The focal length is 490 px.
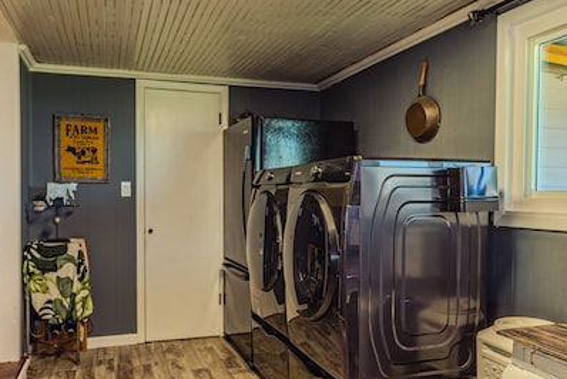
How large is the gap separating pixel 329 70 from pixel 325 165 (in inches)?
77.0

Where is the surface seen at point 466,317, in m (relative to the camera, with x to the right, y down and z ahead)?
(0.87, 0.61, 2.32)

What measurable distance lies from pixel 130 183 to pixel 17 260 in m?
1.08

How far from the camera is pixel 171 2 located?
2.58 metres

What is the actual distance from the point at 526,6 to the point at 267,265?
192 cm

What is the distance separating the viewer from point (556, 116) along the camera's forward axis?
2.38 metres

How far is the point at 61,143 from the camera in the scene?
3.81 metres

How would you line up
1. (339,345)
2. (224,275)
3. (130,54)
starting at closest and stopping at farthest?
(339,345) → (130,54) → (224,275)

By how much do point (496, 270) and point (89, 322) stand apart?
121 inches

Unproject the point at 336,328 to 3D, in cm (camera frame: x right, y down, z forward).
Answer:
(23, 62, 214)

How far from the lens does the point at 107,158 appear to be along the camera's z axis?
392 cm

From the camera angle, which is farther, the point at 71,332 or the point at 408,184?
the point at 71,332

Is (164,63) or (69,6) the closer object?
(69,6)

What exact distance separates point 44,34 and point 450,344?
2.96 meters

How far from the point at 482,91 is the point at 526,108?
28 centimetres

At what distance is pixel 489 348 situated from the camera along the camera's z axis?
2.12m

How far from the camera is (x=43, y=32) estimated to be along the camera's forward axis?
2999 mm

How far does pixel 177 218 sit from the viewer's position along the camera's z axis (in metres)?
4.15

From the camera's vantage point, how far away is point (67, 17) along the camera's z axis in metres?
2.76

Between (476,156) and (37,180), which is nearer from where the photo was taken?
(476,156)

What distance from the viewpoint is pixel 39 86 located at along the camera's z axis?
12.4 feet

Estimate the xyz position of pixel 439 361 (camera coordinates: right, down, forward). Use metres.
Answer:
(0.72, 0.80, 2.26)

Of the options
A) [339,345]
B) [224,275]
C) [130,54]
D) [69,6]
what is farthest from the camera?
[224,275]
